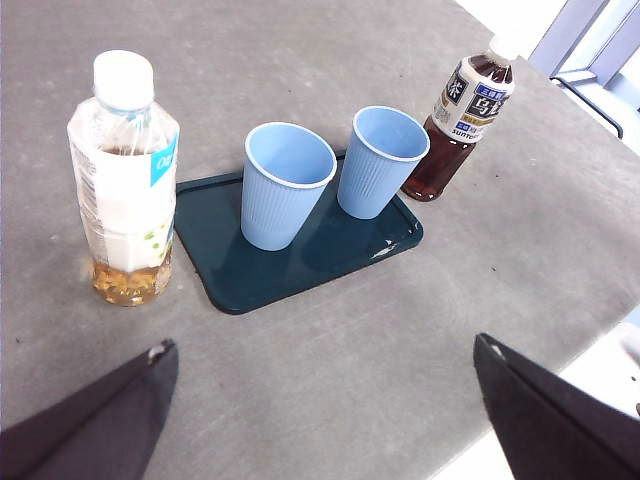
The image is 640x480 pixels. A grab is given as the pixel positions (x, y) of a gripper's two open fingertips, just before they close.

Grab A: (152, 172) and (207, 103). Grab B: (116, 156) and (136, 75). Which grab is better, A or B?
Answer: B

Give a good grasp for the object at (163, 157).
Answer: [[57, 129], [186, 101]]

